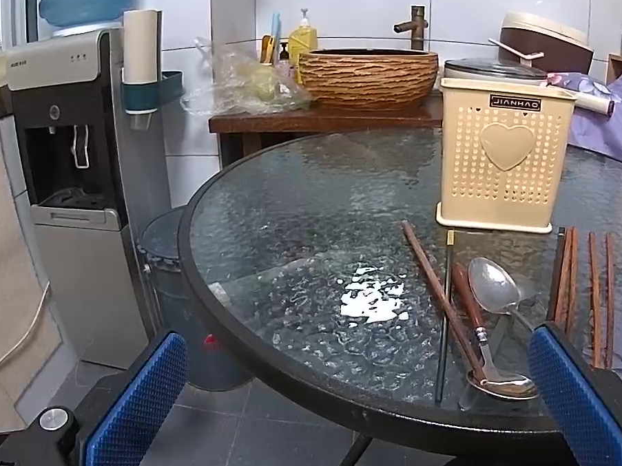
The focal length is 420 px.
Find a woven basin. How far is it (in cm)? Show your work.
Pixel: (339, 78)
Edge pixels: (368, 49), (368, 109)
Span in the image = 109 - 49 = 60 px
Actual span ≈ 15.0 cm
Distance from the camera = focal length * actual span / span in the image = 420 * 15.0 / 60 = 105.0 cm
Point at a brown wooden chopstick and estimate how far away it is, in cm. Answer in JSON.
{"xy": [439, 295], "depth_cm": 33.1}
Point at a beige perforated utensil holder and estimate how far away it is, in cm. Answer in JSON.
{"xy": [504, 133], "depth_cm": 41.0}
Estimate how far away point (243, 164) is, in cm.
67.2
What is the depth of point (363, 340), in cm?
29.7
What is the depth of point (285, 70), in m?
1.223
